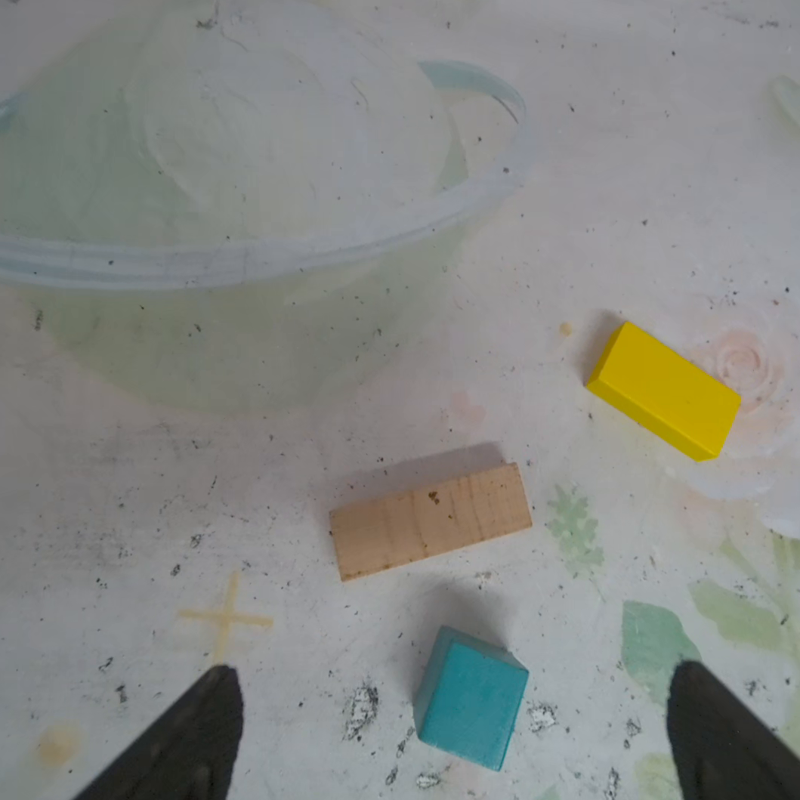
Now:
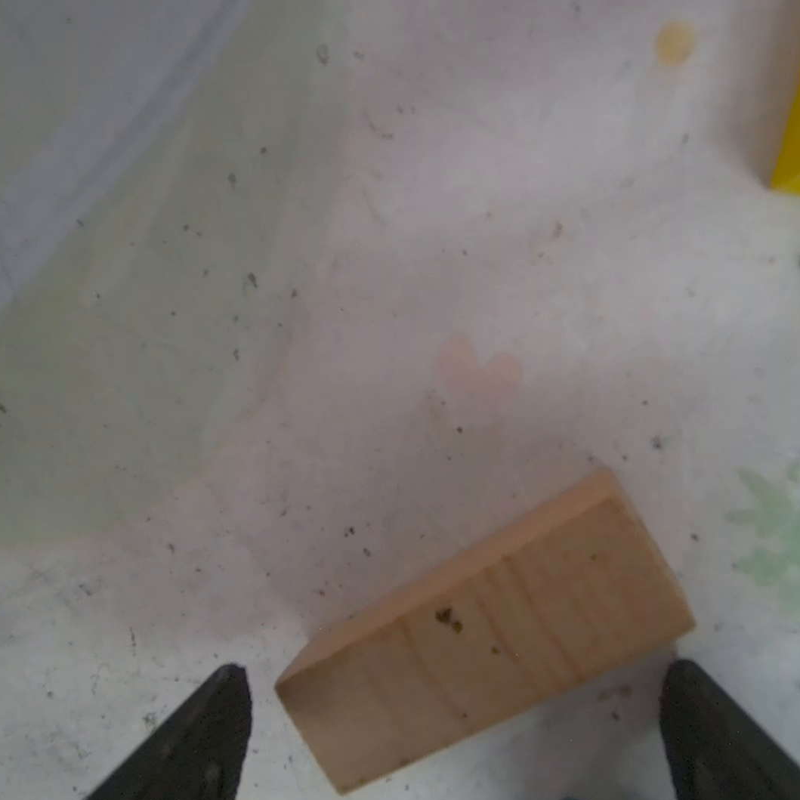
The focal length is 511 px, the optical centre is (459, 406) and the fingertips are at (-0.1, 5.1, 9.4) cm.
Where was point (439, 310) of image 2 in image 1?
[458, 378]
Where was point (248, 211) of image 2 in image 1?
[389, 304]
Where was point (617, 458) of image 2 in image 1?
[513, 463]
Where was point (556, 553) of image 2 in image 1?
[488, 480]
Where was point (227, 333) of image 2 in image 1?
[356, 347]
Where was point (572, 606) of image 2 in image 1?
[488, 504]
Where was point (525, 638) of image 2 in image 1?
[464, 514]
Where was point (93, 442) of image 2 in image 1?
[250, 367]
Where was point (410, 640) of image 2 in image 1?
[412, 503]
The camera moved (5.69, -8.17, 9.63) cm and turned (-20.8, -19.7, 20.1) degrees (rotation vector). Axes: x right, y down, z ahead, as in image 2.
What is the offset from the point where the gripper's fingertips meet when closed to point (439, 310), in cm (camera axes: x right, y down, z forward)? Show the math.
In image 1: (458, 378)
Lens distortion: small
Without the rotation = (458, 378) rotated by (20.8, 19.7, -20.1) degrees = (600, 142)
Disparity in y = 142 − 310 = -168 px
Pixels from centre = 142 − 406 = -264 px
Depth = (focal length × move down − pixels from centre × move ahead) / disparity = (511 × (-8.17) − (-264) × 9.63) / (-168) = (-4174.87 − (-2542.32)) / (-168) = -1632.55 / (-168) = 9.7 cm
Right of the camera = (x − centre x) × depth / focal length = (439 − 459) × 9.7 / 511 = -0.4 cm
Down from the camera = (y − centre y) × depth / focal length = (310 − 406) × 9.7 / 511 = -1.8 cm
Offset = (right, down, depth) − fingertips = (-0.4, -1.8, 9.7) − (-0.1, 5.1, 9.4) = (-0.3, -6.9, 0.3) cm
Between the fingers? no
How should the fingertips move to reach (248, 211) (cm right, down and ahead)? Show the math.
In image 1: (389, 304)
Lens distortion: small
Without the rotation = (389, 304) rotated by (20.8, 19.7, -20.1) degrees = (495, 92)
Disparity in x = 495 − 248 = 247 px
Pixels from centre = 495 − 459 = 36 px
Depth = (focal length × move right − pixels from centre × move ahead) / disparity = (511 × 5.69 − 36 × 9.63) / 247 = (2907.59 − 346.68) / 247 = 2560.91 / 247 = 10.4 cm
Right of the camera ≈ -4.3 cm
Down from the camera ≈ -3.7 cm
Offset = (right, down, depth) − fingertips = (-4.3, -3.7, 10.4) − (-0.1, 5.1, 9.4) = (-4.2, -8.8, 1.0) cm
Between the fingers? no
